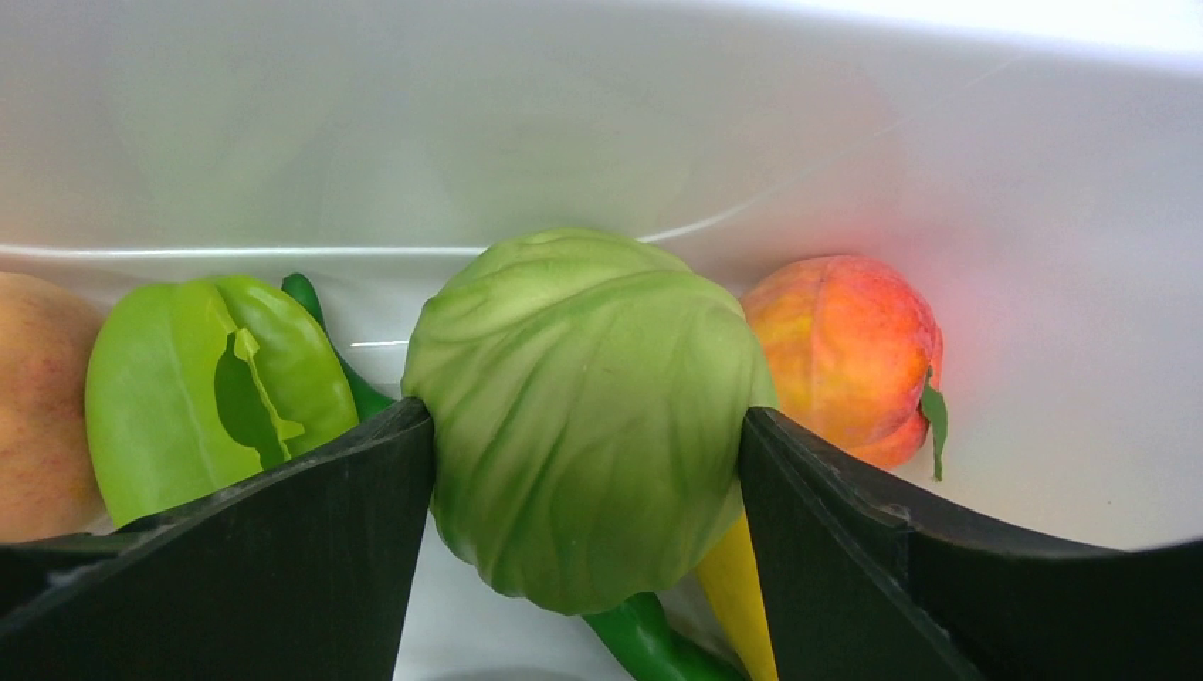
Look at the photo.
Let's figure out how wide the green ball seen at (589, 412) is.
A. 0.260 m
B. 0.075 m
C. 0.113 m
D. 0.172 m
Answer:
B
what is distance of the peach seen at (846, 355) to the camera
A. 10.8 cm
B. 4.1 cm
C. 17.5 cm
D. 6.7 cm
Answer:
C
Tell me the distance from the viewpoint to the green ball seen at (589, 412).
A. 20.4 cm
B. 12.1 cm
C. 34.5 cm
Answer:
B
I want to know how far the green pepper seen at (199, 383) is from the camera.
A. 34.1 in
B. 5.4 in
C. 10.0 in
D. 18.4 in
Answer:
B
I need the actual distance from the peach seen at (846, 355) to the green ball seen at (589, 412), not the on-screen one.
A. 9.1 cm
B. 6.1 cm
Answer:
A
